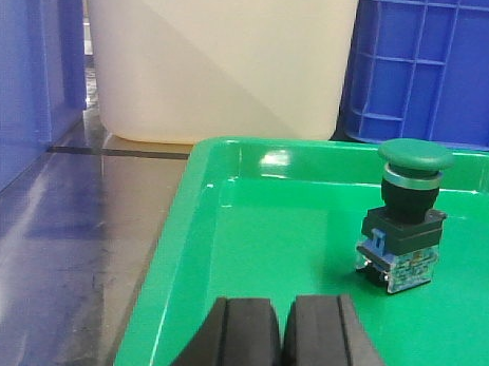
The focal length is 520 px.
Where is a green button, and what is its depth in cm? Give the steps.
Pixel: (412, 154)
Opposite edges: (378, 151), (453, 160)
Size in the image = √((453 − 378)² + (160 − 151)²) = 76 px
Physical size ≈ 3.6 cm
Depth = focal length × physical size ÷ size in the image = 520 × 3.6 ÷ 76 = 24.6 cm
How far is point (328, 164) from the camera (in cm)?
41.3
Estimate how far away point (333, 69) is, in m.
0.460
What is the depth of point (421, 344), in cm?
24.2
